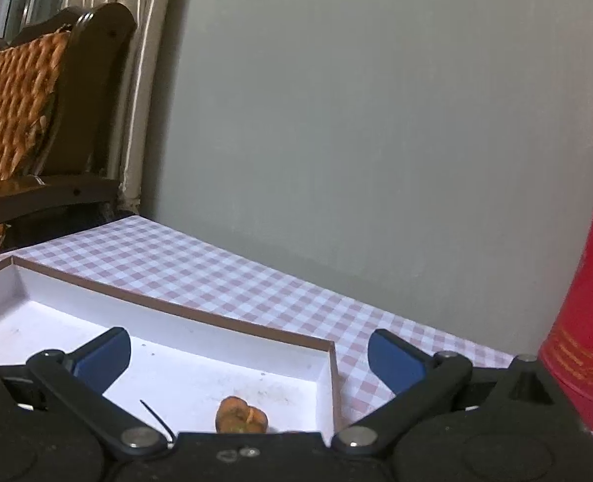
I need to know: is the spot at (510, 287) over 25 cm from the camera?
yes
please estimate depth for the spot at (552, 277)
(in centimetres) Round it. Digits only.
41
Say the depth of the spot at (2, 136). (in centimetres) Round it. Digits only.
53
